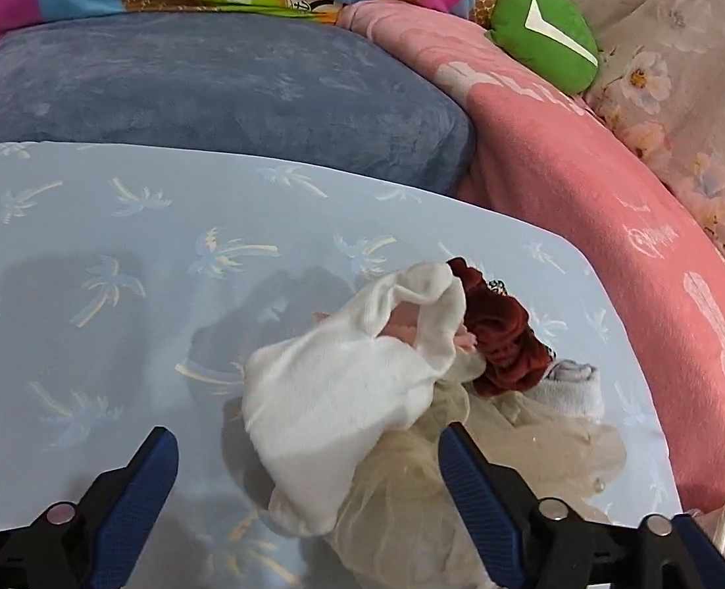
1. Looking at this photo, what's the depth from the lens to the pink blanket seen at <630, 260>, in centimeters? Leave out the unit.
44.1
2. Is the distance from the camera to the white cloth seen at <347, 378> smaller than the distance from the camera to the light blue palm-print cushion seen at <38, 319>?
yes
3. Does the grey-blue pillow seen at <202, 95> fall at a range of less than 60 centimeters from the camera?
yes
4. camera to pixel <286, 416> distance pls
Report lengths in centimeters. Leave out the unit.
12.3
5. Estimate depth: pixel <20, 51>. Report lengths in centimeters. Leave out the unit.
33.0
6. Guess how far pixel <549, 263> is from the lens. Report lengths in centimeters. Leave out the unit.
38.7
